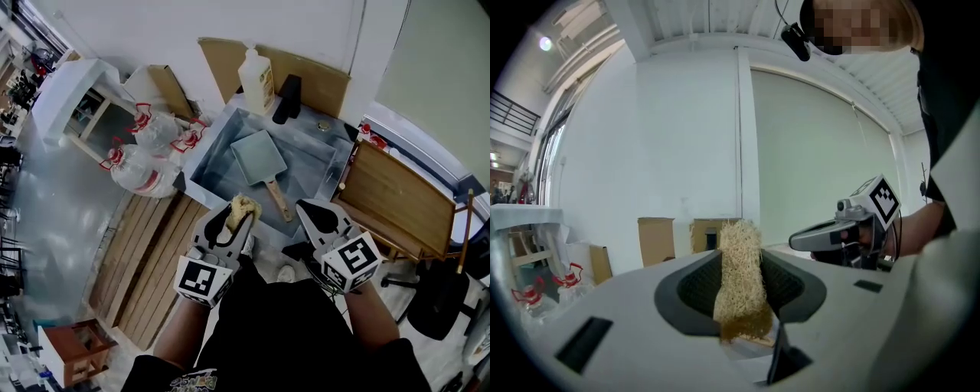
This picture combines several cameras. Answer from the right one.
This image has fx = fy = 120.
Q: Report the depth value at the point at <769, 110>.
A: 35.2 in
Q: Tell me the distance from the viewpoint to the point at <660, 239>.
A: 21.3 in
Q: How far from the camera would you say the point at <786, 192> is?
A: 33.8 in
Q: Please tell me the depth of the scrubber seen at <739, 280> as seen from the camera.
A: 3.7 in
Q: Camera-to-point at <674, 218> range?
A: 22.7 in
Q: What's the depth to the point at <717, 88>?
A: 26.8 in
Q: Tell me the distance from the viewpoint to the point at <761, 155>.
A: 33.5 in
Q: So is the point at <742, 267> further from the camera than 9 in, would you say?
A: no
